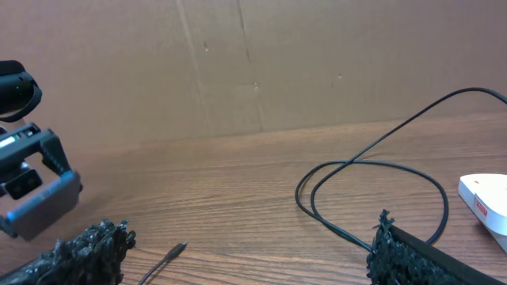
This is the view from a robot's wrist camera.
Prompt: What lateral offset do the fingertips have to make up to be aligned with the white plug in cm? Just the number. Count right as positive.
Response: 23.9

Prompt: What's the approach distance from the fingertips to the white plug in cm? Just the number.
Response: 13.2

